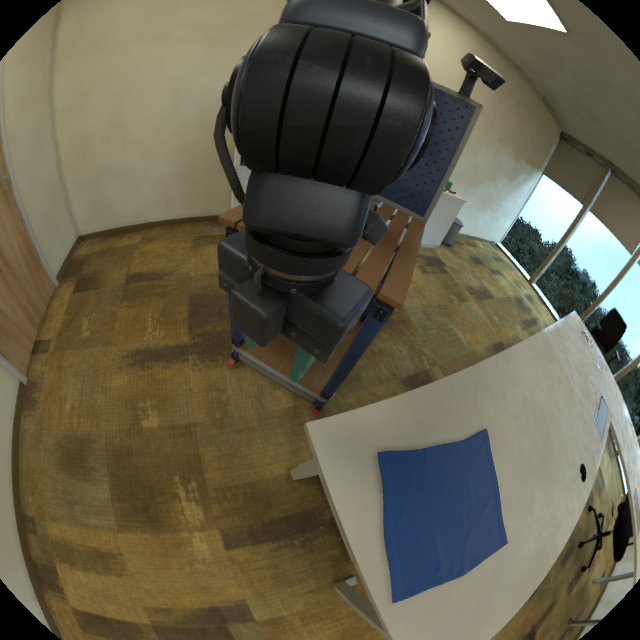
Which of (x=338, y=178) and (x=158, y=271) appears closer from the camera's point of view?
(x=338, y=178)

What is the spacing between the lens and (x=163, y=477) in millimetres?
797

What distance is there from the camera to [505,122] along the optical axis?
174.4 centimetres

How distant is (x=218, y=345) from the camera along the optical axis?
4.259 feet

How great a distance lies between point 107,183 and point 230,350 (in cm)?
181.7

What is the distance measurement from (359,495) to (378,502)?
0.133ft

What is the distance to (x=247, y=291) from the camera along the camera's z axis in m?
0.150

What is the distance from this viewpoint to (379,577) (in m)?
0.255

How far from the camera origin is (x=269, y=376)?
1.152 meters

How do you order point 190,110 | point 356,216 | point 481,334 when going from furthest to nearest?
1. point 481,334
2. point 190,110
3. point 356,216

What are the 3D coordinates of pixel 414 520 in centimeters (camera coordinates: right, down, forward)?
(17.7, 37.5, 33.3)

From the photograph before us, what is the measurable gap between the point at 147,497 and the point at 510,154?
4.821m

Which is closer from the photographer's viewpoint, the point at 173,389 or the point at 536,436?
the point at 536,436

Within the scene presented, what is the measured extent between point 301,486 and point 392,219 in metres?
1.196

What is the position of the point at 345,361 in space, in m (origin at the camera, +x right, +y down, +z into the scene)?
(0.086, 0.140, 0.827)

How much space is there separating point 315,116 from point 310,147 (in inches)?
0.53

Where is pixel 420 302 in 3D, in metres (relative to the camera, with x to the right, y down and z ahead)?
(0.842, -0.147, 1.960)

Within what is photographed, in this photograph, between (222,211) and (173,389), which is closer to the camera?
(173,389)

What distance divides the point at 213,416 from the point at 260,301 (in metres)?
1.127

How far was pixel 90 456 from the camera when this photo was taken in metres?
0.702

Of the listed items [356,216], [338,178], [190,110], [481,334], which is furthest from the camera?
[481,334]

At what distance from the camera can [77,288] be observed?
48.19 inches

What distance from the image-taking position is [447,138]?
66.7cm
